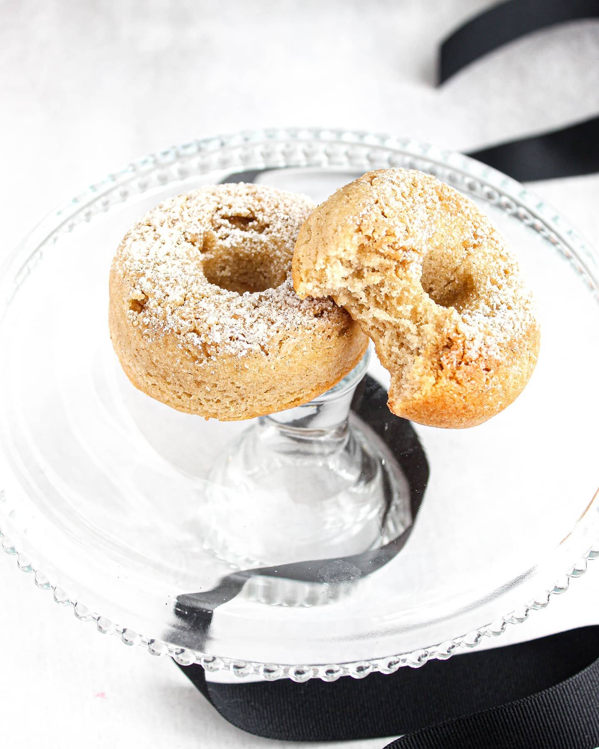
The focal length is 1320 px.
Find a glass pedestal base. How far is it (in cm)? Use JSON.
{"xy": [305, 487], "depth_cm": 46.5}
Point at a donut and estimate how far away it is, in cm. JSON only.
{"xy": [425, 294], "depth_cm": 39.8}
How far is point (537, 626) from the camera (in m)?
0.490
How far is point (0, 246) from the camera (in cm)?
58.8
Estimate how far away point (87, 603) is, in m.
0.397
